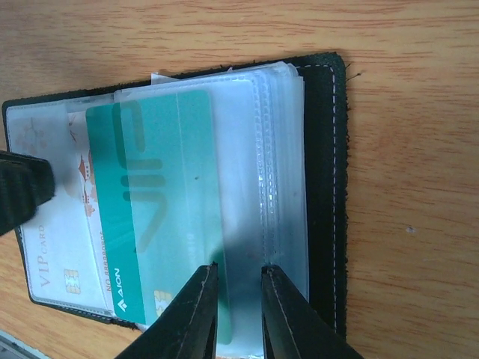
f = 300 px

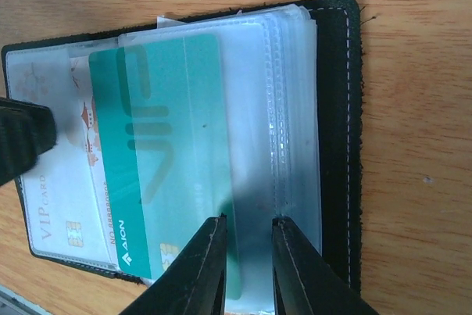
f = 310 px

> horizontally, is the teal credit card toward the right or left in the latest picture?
left
